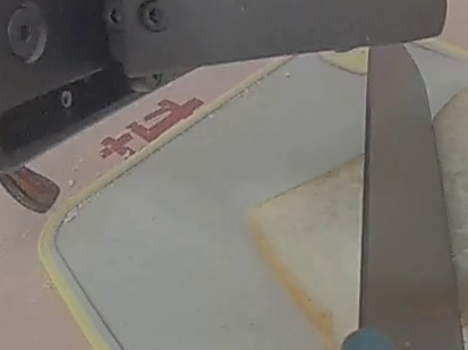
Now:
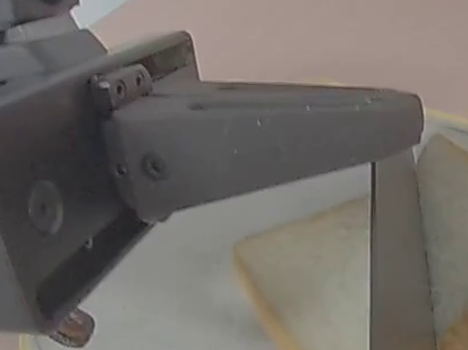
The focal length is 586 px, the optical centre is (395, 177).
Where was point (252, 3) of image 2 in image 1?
out of view
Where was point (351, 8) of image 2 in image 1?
out of view
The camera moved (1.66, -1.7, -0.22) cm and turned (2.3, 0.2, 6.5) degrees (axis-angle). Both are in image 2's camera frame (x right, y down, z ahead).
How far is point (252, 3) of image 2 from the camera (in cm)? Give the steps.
Same point in image 1: out of view, so can't triangulate
Depth ~ 43.6 cm
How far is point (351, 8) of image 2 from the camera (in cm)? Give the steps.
Same point in image 1: out of view, so can't triangulate
Depth ~ 37.7 cm
